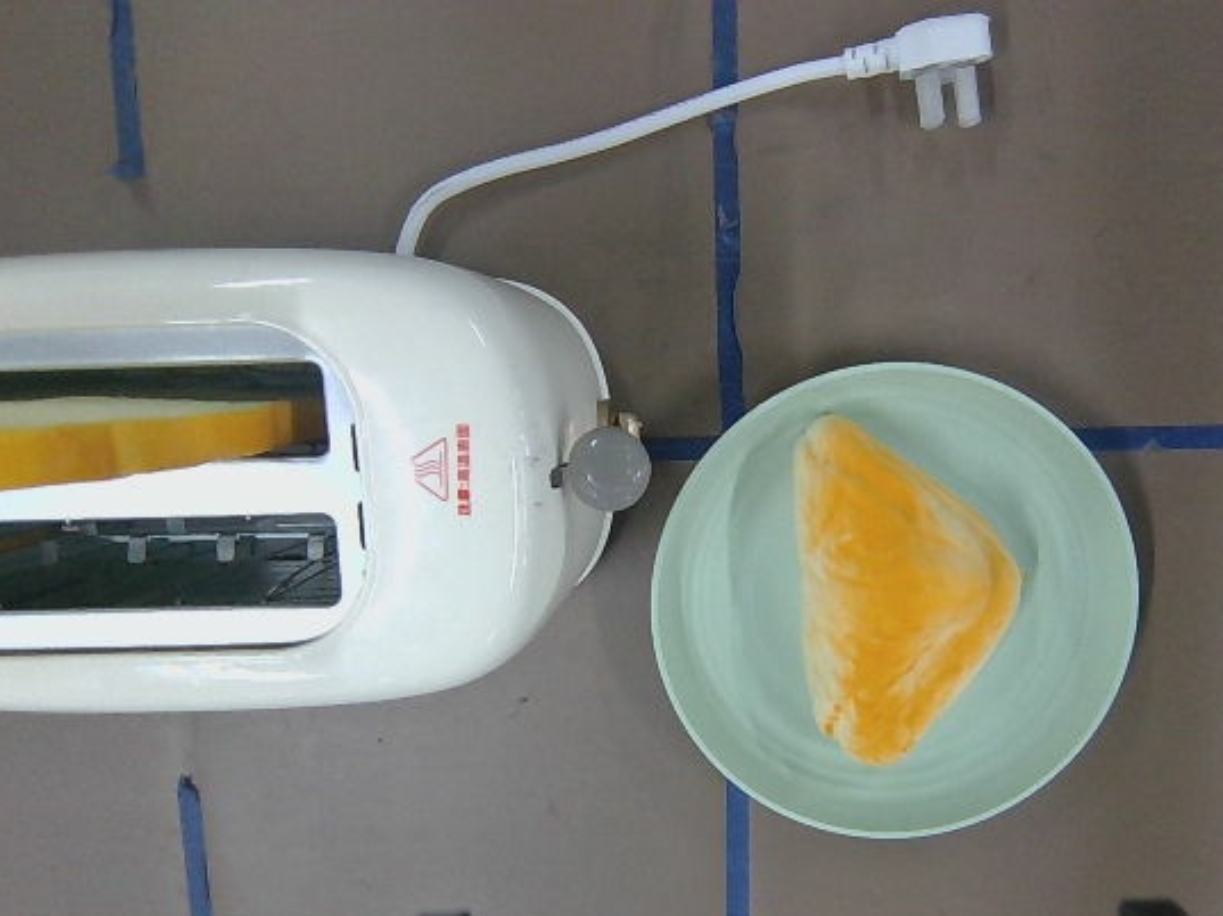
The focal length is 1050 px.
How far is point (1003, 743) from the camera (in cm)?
45.4
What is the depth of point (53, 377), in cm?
29.3
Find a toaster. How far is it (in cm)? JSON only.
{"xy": [374, 559], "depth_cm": 29.4}
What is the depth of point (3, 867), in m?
0.479
